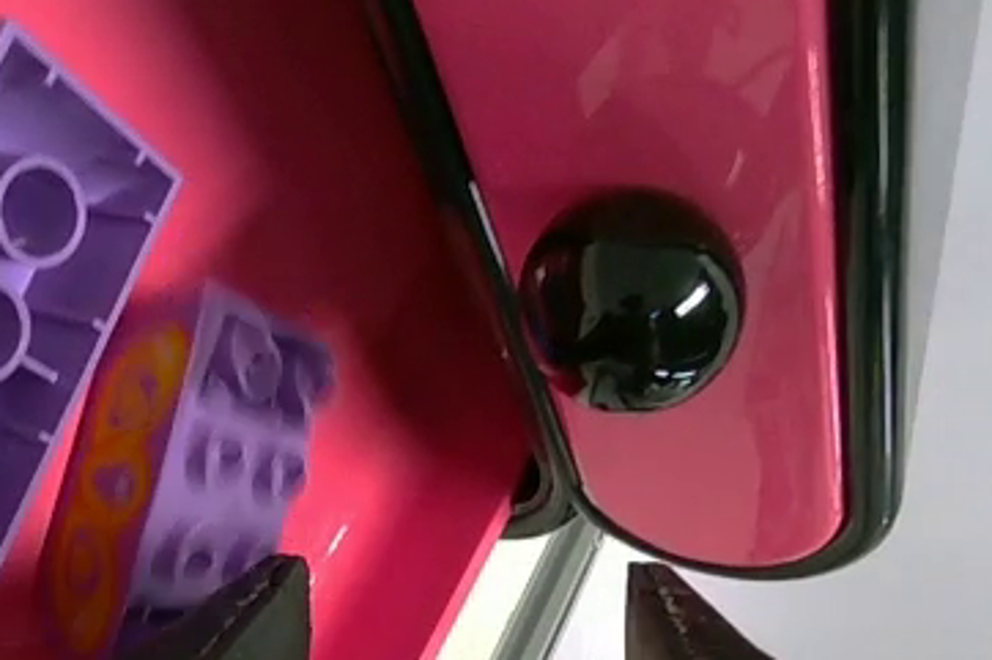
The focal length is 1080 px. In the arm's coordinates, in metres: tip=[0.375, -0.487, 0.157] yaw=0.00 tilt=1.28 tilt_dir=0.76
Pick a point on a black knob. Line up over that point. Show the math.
Black knob: at (628, 294)
Where the gripper would land: (223, 554)
Error right in the image ≈ 0.006 m
Error up in the image ≈ 0.040 m
Image right, in the arm's axes = (cos(yaw), sin(yaw)) = (cos(0.00), sin(0.00)) = (1.000, 0.000)
Image up, in the arm's axes = (-sin(yaw), cos(yaw)) = (0.000, 1.000)
Move = error right * image right + error up * image up = 0.006 * (1.000, 0.000) + 0.040 * (0.000, 1.000) = (0.006, 0.040) m
New position = tip + move = (0.375, -0.487) + (0.006, 0.040) = (0.381, -0.447) m
Length of the move = sqrt(0.006^2 + 0.040^2) = 0.040 m
Lined up already (within 0.02 m)? 0.040 >= 0.02, so no
